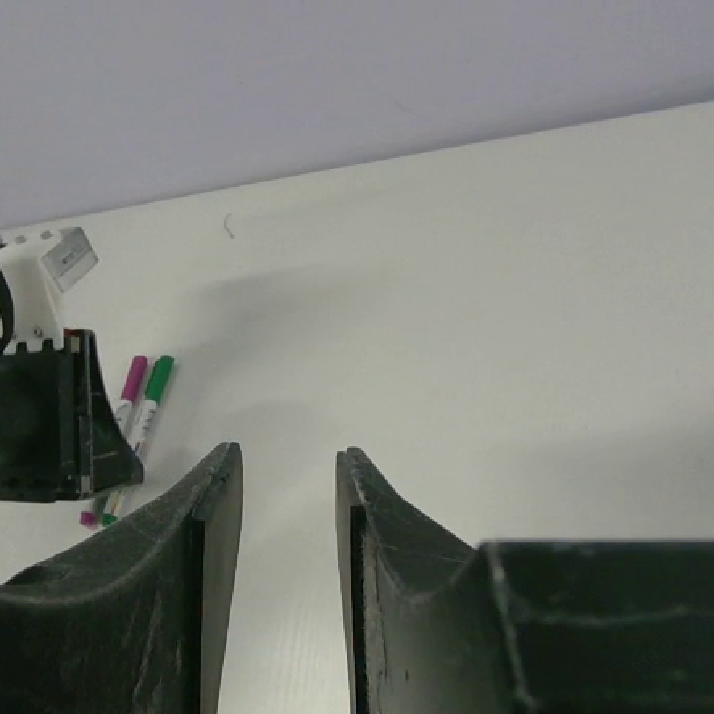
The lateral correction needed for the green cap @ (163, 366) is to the left.
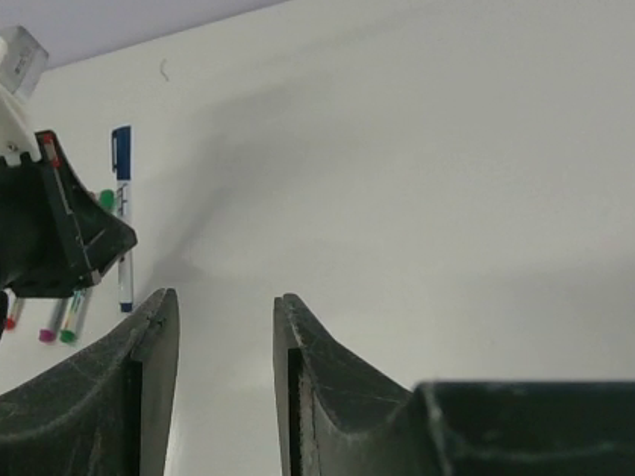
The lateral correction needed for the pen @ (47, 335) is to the left.
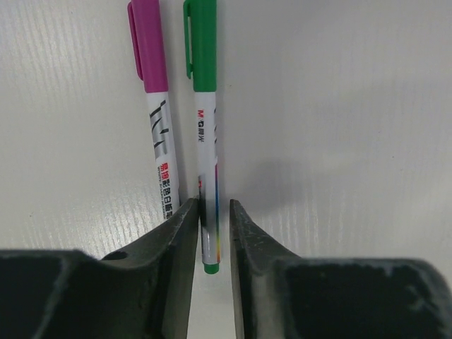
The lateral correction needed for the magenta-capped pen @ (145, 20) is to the left.
